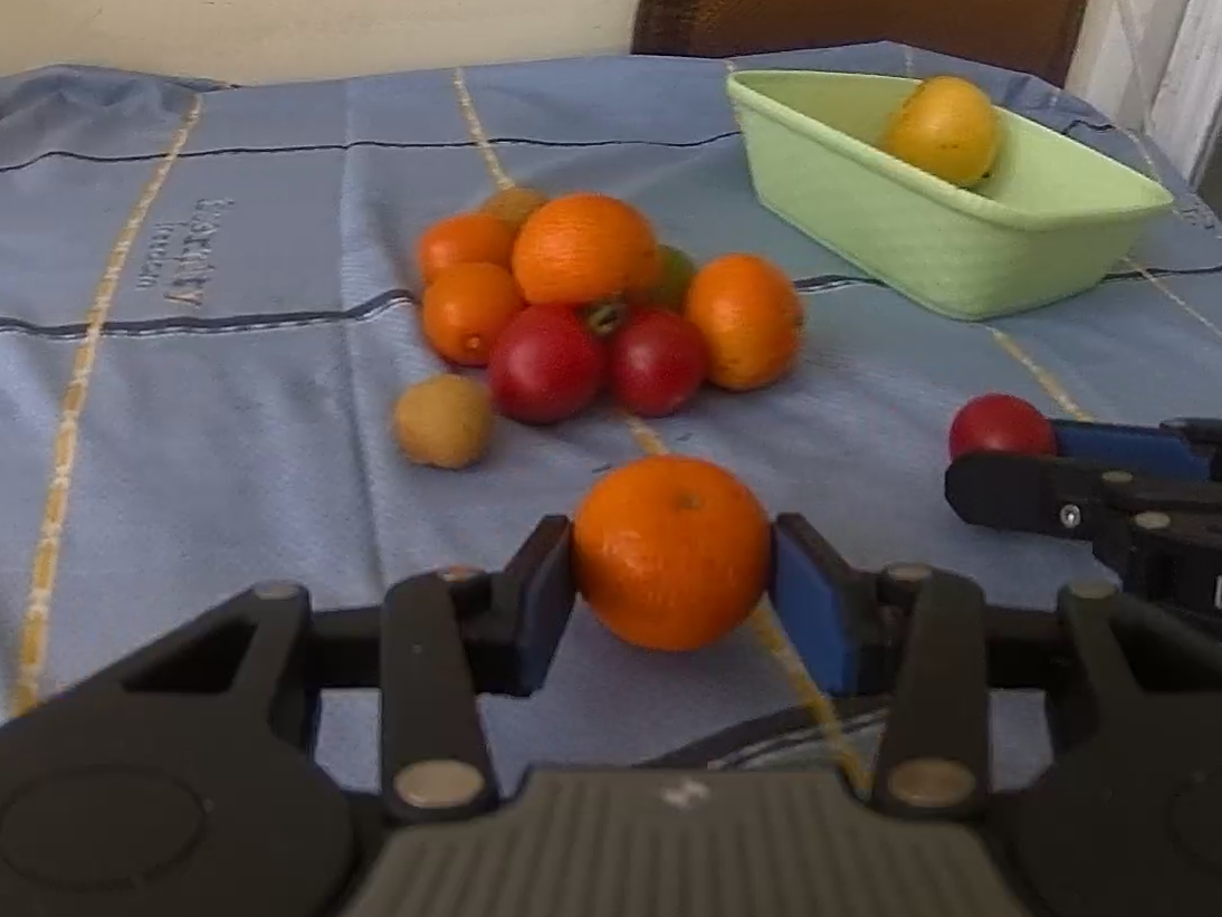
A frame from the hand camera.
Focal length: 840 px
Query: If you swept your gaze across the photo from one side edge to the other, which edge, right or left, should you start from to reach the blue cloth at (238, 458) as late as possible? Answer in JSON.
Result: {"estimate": "right"}
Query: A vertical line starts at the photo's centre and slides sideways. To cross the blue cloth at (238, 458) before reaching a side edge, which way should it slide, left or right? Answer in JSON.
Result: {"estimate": "left"}
